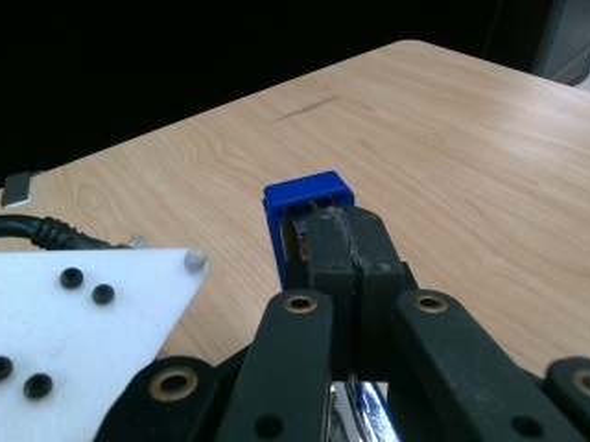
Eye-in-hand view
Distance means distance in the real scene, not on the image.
The distance from the spot at [61, 234] to the spot at [559, 207] is 313 millimetres.
Comparing the spot at [358, 297] with the spot at [8, 207], the nearer to the camera is the spot at [358, 297].
The spot at [559, 207] lies at roughly 287 millimetres from the camera.
In this photo, of the spot at [554, 61] and the spot at [61, 234], the one closer to the camera is the spot at [61, 234].
From the lens, the spot at [343, 343] is about 79 millimetres away.
The estimated distance from the spot at [358, 297] to the spot at [343, 343] is 10 millimetres.
The scene depth at the spot at [192, 183] is 347 millimetres.
